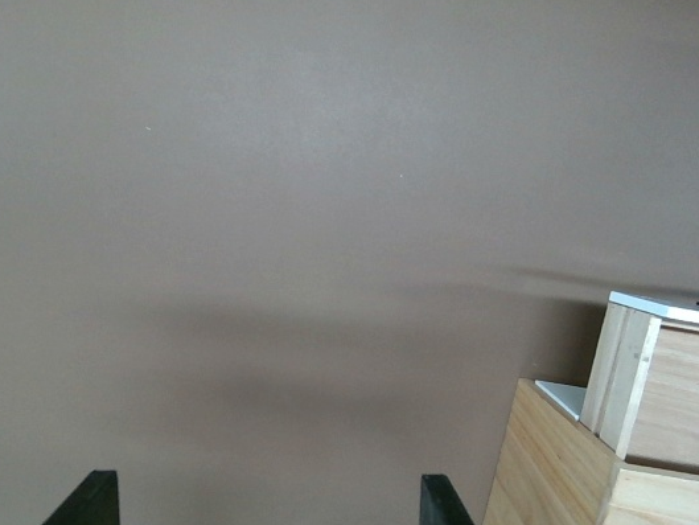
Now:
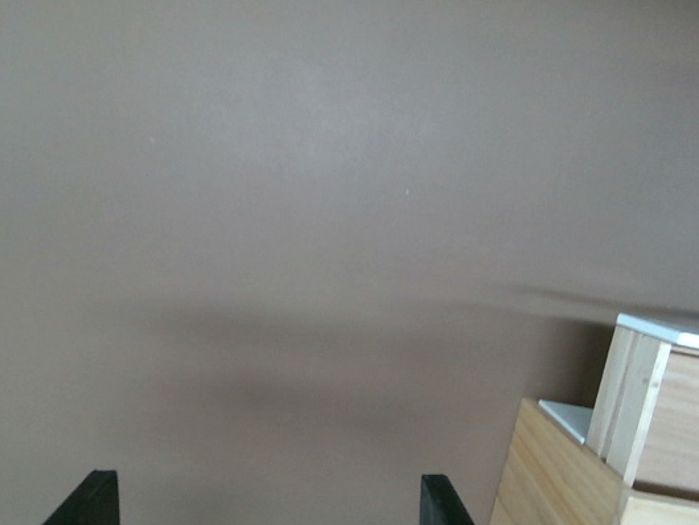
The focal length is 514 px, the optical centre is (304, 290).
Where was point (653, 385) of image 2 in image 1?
[643, 360]
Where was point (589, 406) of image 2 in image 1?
[584, 385]
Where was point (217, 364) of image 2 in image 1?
[216, 350]
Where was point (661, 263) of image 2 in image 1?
[654, 243]
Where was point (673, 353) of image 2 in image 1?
[664, 328]
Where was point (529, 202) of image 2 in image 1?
[522, 184]
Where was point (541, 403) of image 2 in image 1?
[537, 384]
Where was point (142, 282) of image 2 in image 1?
[140, 270]
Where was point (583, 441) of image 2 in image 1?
[577, 418]
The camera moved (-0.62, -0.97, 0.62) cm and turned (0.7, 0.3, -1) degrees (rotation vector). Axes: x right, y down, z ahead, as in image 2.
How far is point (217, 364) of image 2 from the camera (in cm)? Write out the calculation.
In image 1: (216, 350)
Lens distortion: small
With the camera's turn undone = (216, 350) rotated by (-0.7, -0.3, 1) degrees = (212, 355)
Disparity in y = 355 - 364 = -9 px, too small to triangulate
Depth: about 58.4 cm
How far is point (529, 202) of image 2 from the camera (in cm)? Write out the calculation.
In image 1: (522, 184)
Lens distortion: small
With the camera's turn undone = (522, 184) rotated by (-0.7, -0.3, 1) degrees = (520, 195)
Disparity in x = 520 - 529 = -9 px, too small to triangulate
Depth: about 54.9 cm
